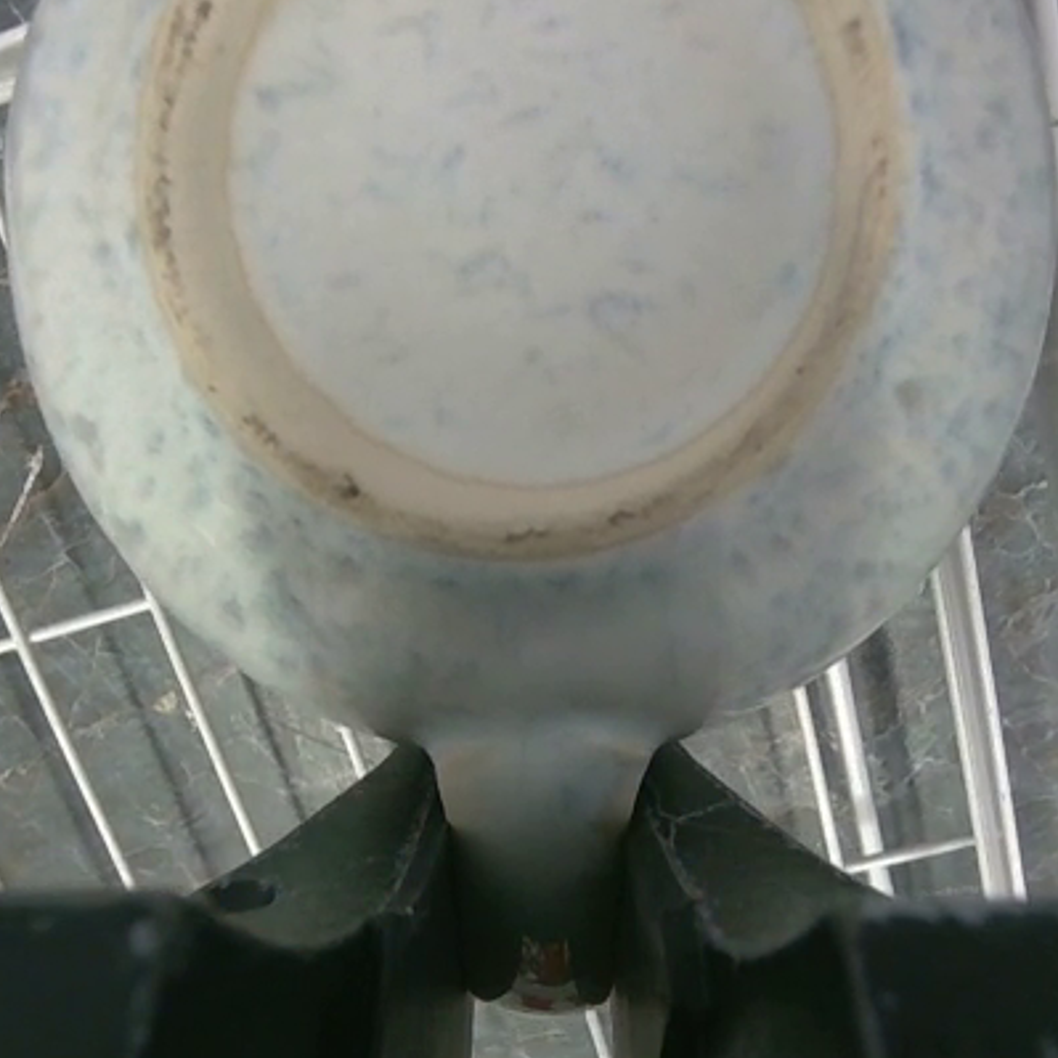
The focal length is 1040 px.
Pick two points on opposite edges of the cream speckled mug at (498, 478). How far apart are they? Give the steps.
Real size ≈ 7.7 cm
Edge pixels: (75, 478), (987, 478)
Size in the image = 987 - 75 = 912 px
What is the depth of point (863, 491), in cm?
8.4
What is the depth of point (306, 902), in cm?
7.6
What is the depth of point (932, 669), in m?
0.227
